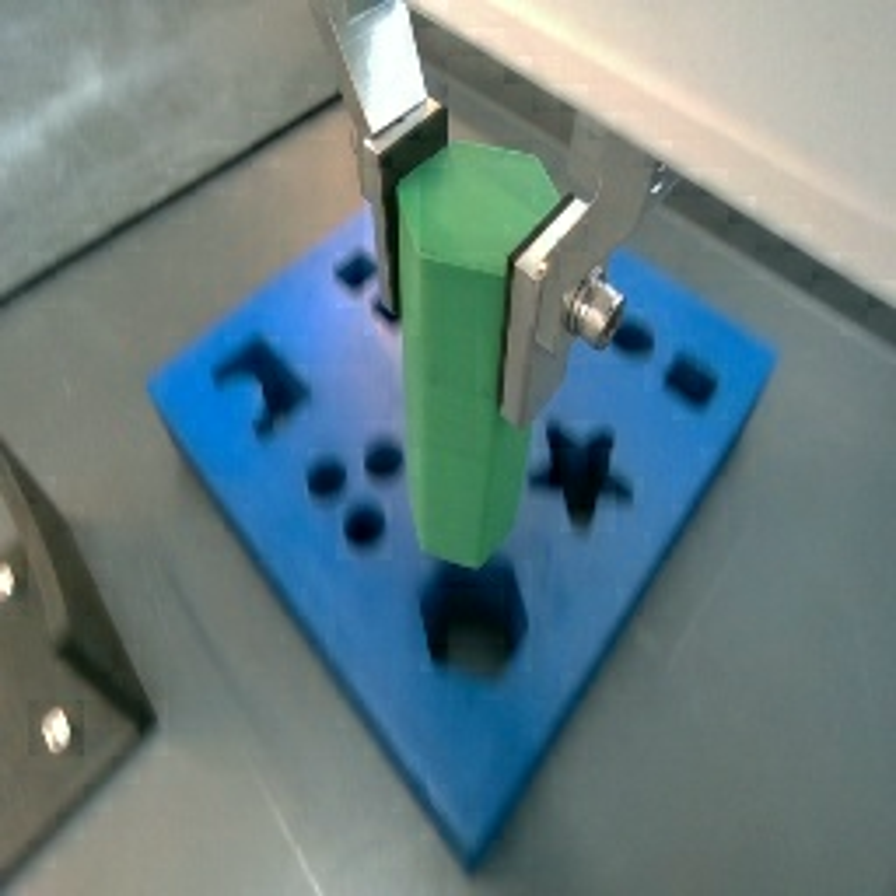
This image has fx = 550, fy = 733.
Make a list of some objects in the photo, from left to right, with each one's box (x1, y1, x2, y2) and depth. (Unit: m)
black metal bracket: [0, 441, 154, 886], 0.249 m
blue shape sorting board: [150, 214, 774, 864], 0.310 m

